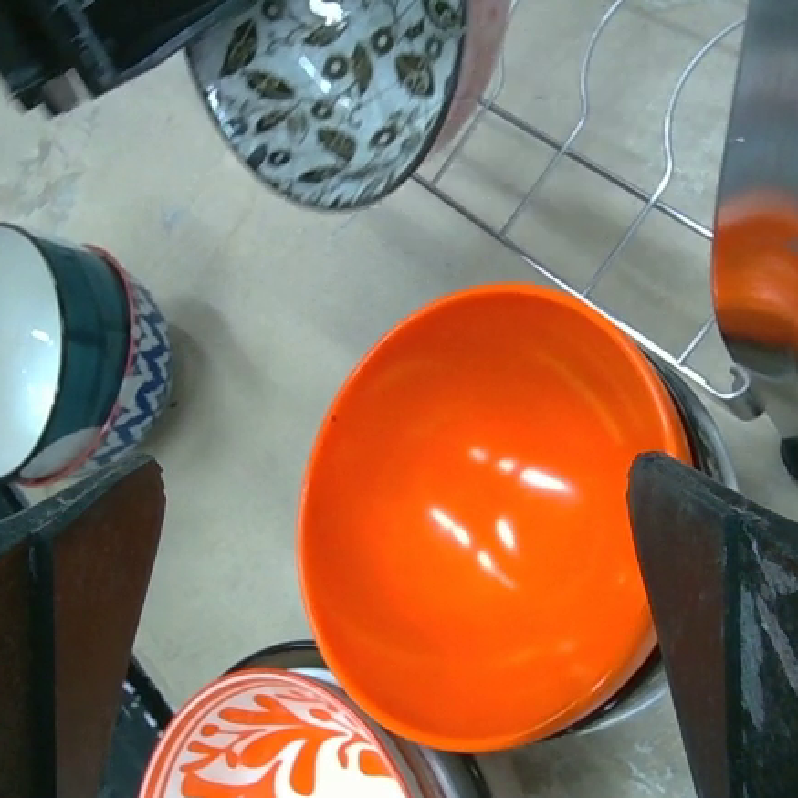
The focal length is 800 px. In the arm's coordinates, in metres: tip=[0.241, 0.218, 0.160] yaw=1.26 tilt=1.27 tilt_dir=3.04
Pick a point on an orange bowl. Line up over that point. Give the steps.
Orange bowl: at (492, 501)
Where the gripper would land: (553, 515)
Gap right in the image ≈ -0.020 m
Gap up in the image ≈ 0.006 m
Image right, in the arm's axes = (cos(yaw), sin(yaw)) = (cos(1.26), sin(1.26)) = (0.306, 0.952)
Image up, in the arm's axes = (-sin(yaw), cos(yaw)) = (-0.952, 0.306)
Move = gap right × image right + gap up × image up = -0.020 × (0.306, 0.952) + 0.006 × (-0.952, 0.306) = (-0.012, -0.017) m
New position = tip + move = (0.241, 0.218) + (-0.012, -0.017) = (0.229, 0.201) m
Distance to move = √((-0.012)² + (-0.017)²) = 0.021 m
Already lined up (within 0.02 m)? 0.021 ≥ 0.02, so no
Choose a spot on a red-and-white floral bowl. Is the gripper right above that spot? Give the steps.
Red-and-white floral bowl: at (271, 756)
Where the gripper would land: (553, 515)
Gap right in the image ≈ -0.117 m
Gap up in the image ≈ -0.069 m
Image right, in the arm's axes = (cos(yaw), sin(yaw)) = (cos(1.26), sin(1.26)) = (0.306, 0.952)
Image up, in the arm's axes = (-sin(yaw), cos(yaw)) = (-0.952, 0.306)
Move = gap right × image right + gap up × image up = -0.117 × (0.306, 0.952) + (-0.069) × (-0.952, 0.306) = (0.030, -0.132) m
New position = tip + move = (0.241, 0.218) + (0.030, -0.132) = (0.271, 0.086) m
Distance to move = √(0.030² + (-0.132)²) = 0.135 m
Lined up (within 0.02 m)? 0.135 ≥ 0.02, so no
